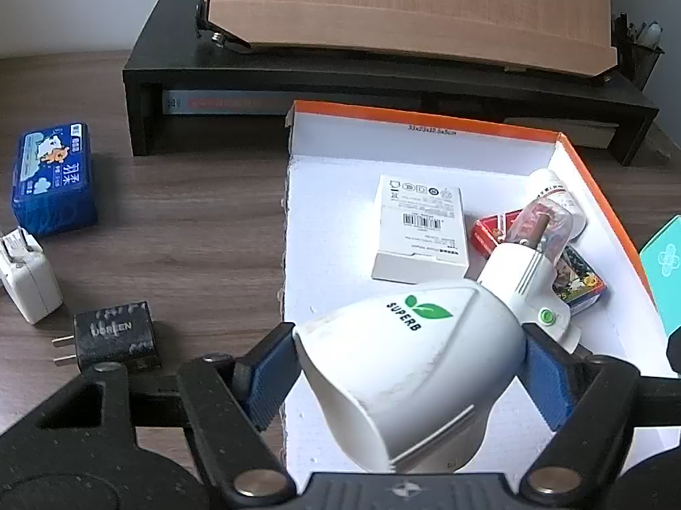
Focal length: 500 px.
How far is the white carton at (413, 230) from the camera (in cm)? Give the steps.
True span ~ 5.8 cm
Endpoints: (378, 228), (466, 234)
Apparent span = sqrt((466 - 378)**2 + (234 - 228)**2) = 88 px
Depth = focal length * true span / apparent span = 500 * 5.8 / 88 = 33.0 cm
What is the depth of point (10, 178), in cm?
29.7
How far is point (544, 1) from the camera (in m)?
0.437
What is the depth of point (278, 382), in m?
0.111
